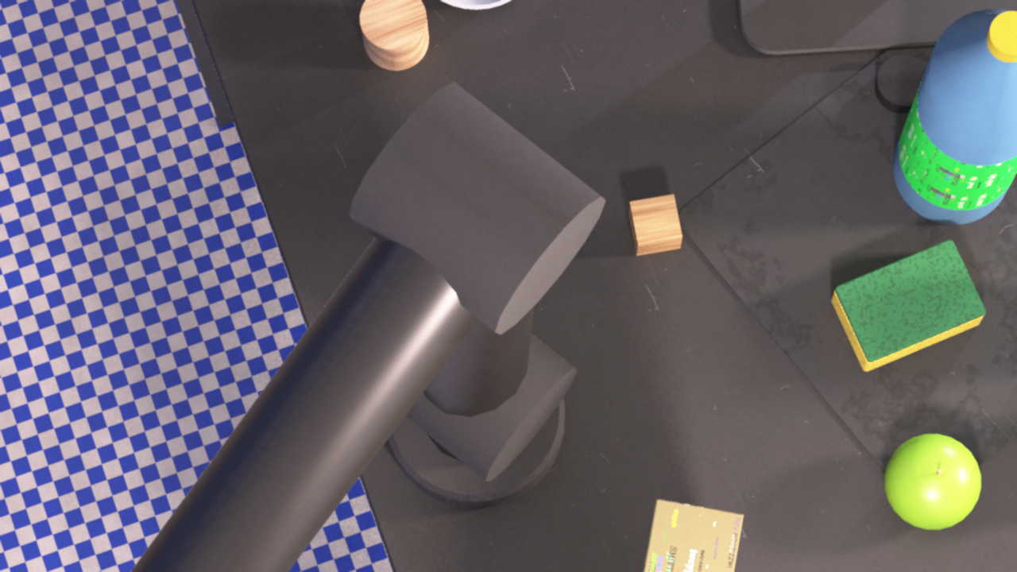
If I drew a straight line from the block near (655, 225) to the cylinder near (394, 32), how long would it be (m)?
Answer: 0.24
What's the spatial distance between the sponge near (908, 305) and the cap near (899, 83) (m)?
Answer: 0.18
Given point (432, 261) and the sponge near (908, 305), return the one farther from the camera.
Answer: sponge near (908, 305)
